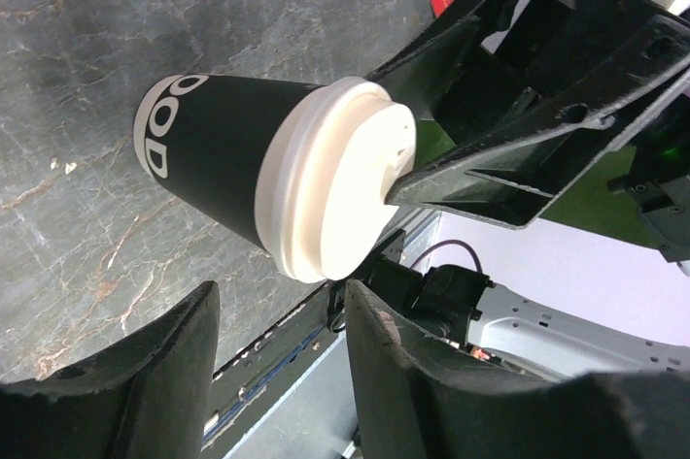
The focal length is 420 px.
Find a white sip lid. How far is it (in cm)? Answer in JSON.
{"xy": [343, 145], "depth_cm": 15.1}
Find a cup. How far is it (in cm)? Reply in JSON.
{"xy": [283, 154], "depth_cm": 15.4}
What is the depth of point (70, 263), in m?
0.211
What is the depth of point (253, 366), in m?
0.408
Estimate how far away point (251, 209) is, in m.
0.168
